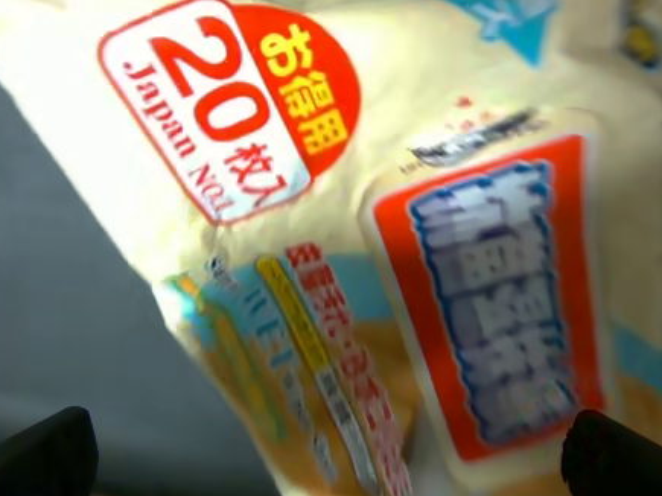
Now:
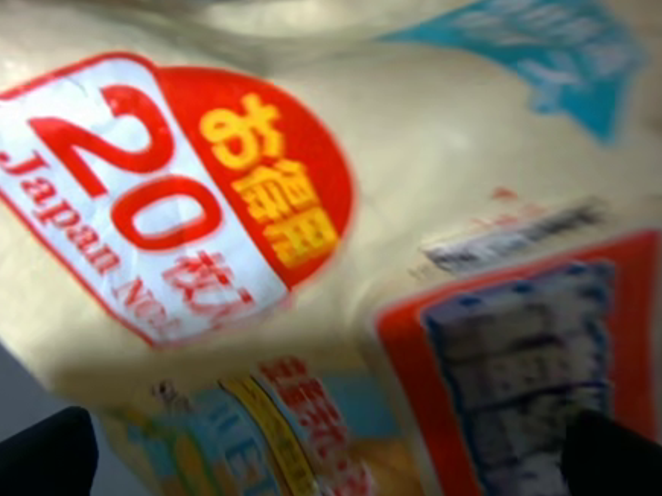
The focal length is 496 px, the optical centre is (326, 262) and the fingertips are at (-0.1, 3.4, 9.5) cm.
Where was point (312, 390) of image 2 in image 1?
[324, 276]
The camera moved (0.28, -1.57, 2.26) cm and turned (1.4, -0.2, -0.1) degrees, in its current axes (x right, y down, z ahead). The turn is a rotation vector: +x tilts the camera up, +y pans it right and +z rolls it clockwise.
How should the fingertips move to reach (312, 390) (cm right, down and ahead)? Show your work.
In image 1: (324, 276)
Lens distortion: small
With the camera's turn undone = (324, 276) rotated by (-1.4, 0.2, 0.1) degrees = (326, 288)
Disparity in y = 288 - 390 = -102 px
Pixels from centre = 288 - 262 = 26 px
Depth = (focal length × move down - pixels from centre × move ahead) / disparity = (496 × (-1.57) - 26 × 2.26) / (-102) = (-778.72 - 58.76) / (-102) = -837.48 / (-102) = 8.2 cm
Right of the camera = (x - centre x) × depth / focal length = (312 - 326) × 8.2 / 496 = -0.2 cm
Down from the camera = (y - centre y) × depth / focal length = (390 - 262) × 8.2 / 496 = 2.1 cm
Offset = (right, down, depth) - fingertips = (-0.2, 2.1, 8.2) - (-0.1, 3.4, 9.5) = (-0.1, -1.3, -1.3) cm
Would the fingertips close on that exact spot? maybe
